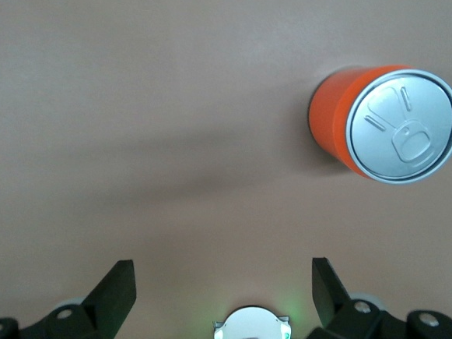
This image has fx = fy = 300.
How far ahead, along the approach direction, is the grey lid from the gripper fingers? 269 millimetres.
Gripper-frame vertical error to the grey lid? 63 millimetres up.
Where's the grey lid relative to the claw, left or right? Right.
